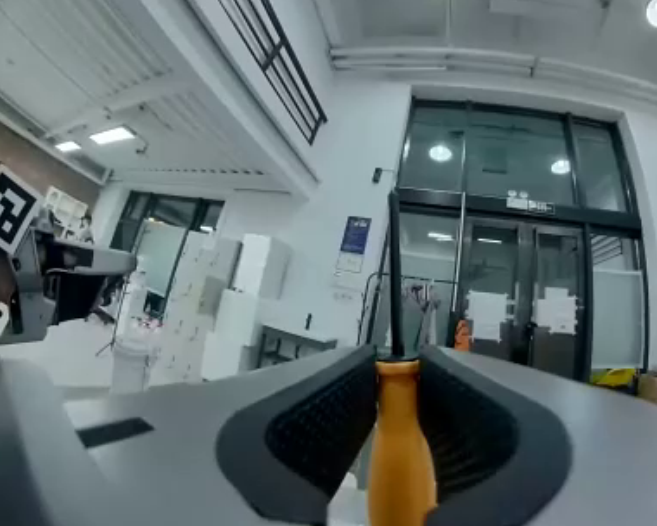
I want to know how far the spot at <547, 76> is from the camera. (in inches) 89.5in
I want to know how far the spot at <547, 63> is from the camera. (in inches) 81.9in
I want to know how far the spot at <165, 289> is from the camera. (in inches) 166.7in
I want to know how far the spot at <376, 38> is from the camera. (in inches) 141.4in
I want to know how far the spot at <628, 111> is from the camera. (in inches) 71.1in
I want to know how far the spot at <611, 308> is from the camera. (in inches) 77.4in
